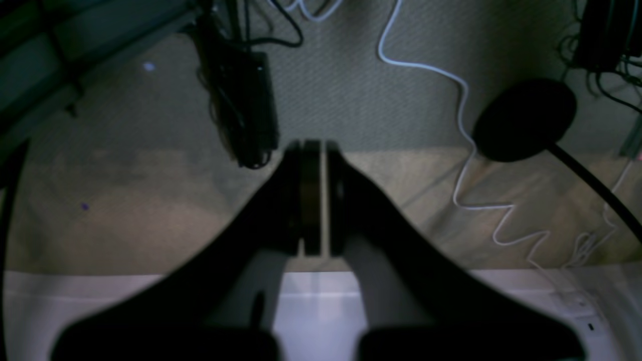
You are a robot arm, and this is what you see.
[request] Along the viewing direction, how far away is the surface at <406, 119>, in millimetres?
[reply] 492 millimetres
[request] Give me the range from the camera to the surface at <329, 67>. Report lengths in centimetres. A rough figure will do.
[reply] 43 centimetres
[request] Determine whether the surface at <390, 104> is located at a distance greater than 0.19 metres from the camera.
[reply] yes
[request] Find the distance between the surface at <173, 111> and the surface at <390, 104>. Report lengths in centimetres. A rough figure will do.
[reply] 37 centimetres
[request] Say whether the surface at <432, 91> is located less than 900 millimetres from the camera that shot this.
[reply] yes
